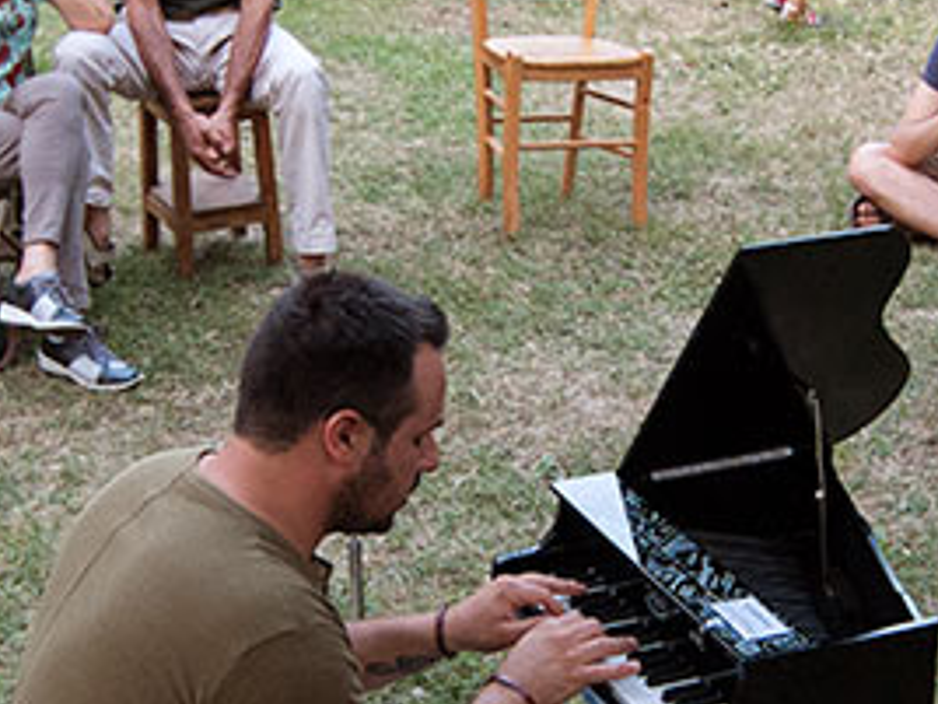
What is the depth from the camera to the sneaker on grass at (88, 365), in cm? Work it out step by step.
Opposite edges: (35, 340), (142, 379)
Real size across the view ≈ 32.8 cm
Apparent size = √((142 - 35)² + (379 - 340)²) = 114 px
Focal length ≈ 1770 px
Distance from the camera = focal length · real size / apparent size = 1770 · 32.8 / 114 = 509.3 cm
